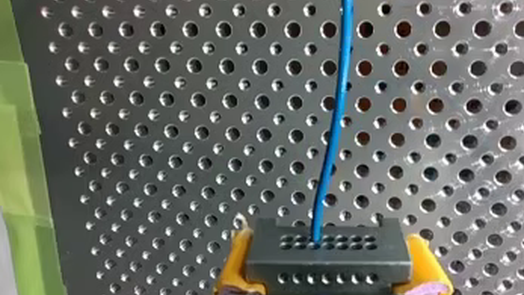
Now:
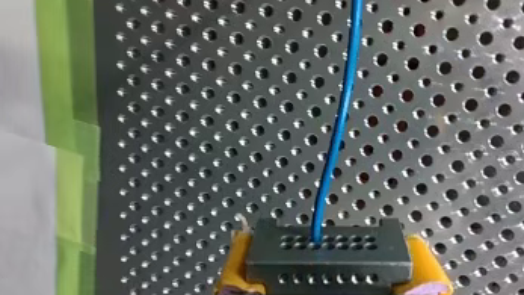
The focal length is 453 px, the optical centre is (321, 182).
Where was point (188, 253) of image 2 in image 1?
[164, 206]
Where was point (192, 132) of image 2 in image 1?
[142, 49]
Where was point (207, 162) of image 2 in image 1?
[168, 86]
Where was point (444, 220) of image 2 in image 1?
[472, 109]
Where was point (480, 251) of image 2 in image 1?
[521, 140]
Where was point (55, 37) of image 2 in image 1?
out of view
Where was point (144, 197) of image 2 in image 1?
[98, 145]
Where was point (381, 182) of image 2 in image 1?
[388, 72]
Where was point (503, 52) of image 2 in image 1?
out of view
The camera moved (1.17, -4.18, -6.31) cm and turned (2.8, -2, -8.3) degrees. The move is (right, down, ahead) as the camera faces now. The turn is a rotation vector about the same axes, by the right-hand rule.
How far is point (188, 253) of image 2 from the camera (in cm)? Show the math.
Match in image 1: (164, 206)
Lens distortion: small
With the camera's turn undone = (164, 206) rotated by (-2.8, 2, 8.3) degrees = (178, 206)
Disparity in y = 206 - 253 = -47 px
Pixels from centre = 206 - 182 = 24 px
Depth = (focal length * move down - pixels from centre * move ahead) / disparity = (453 * (-4.18) - 24 * (-6.31)) / (-47) = (-1893.54 - (-151.44)) / (-47) = -1742.1 / (-47) = 37.1 cm
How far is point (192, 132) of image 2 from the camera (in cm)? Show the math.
Match in image 1: (142, 49)
Lens distortion: small
With the camera's turn undone = (142, 49) rotated by (-2.8, 2, 8.3) degrees = (181, 52)
Disparity in y = 52 - 132 = -80 px
Pixels from centre = 52 - 182 = -130 px
Depth = (focal length * move down - pixels from centre * move ahead) / disparity = (453 * (-4.18) - (-130) * (-6.31)) / (-80) = (-1893.54 - 820.3) / (-80) = -2713.84 / (-80) = 33.9 cm
